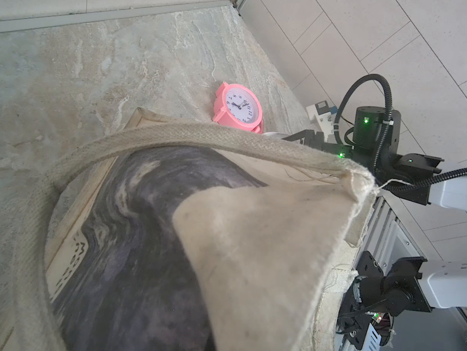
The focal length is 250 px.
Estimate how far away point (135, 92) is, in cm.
45.8
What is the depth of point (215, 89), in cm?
57.0
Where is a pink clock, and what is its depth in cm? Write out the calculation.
Position in the image: (237, 107)
Opposite edges: (214, 101), (262, 111)
Apparent span = √((262 − 214)² + (111 − 101)²) = 49 px
True span ≈ 11.1 cm
Distance from the camera = focal length × true span ÷ apparent span = 250 × 11.1 ÷ 49 = 56.6 cm
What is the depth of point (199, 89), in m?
0.542
